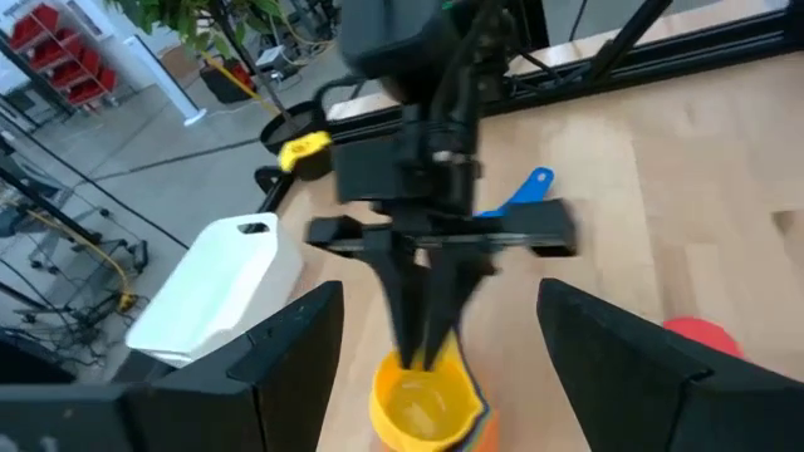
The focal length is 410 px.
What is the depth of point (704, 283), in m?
0.331
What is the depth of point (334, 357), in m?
0.096
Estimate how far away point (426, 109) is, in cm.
24.1
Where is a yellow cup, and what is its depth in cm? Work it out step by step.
Location: (431, 413)
Edge pixels: (370, 393), (480, 391)
Apparent size = √((480 - 370)² + (393 - 391)²) = 110 px
True size ≈ 7.9 cm
Distance from the camera = focal length · true size / apparent size = 410 · 7.9 / 110 = 29.4 cm
